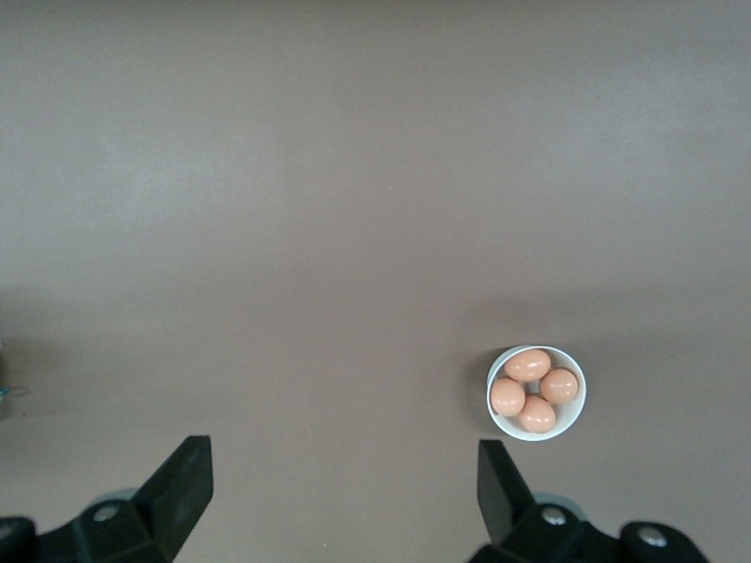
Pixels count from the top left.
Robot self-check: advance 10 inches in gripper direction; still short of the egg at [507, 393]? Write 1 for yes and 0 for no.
1
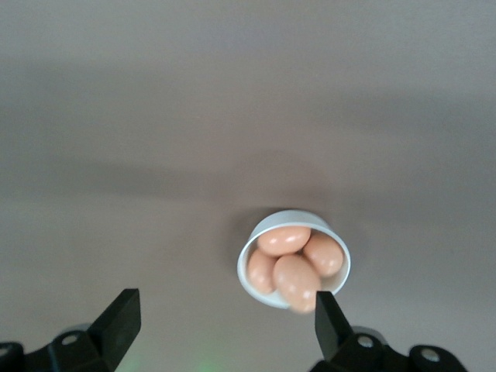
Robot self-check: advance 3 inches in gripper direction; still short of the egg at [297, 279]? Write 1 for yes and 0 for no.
1
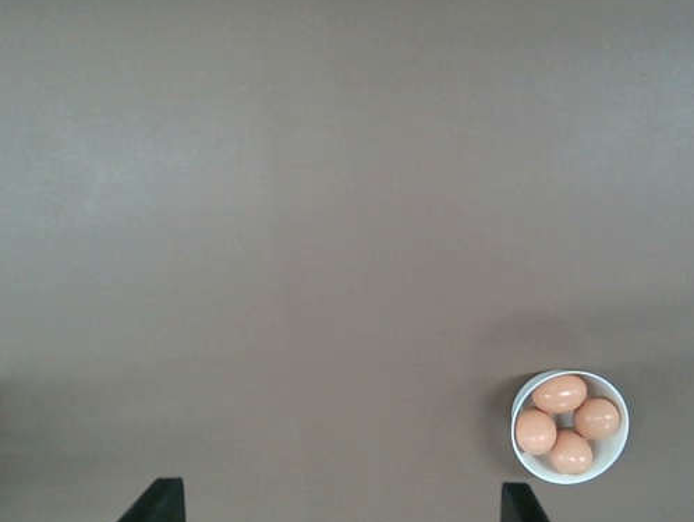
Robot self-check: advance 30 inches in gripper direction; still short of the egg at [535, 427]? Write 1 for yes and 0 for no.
0
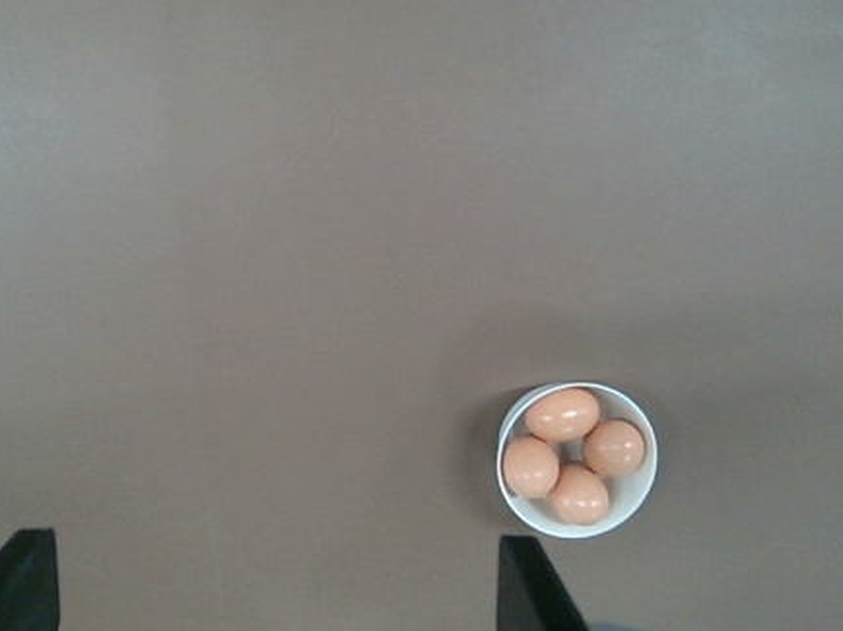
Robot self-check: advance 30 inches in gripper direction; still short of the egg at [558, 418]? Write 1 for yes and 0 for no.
0
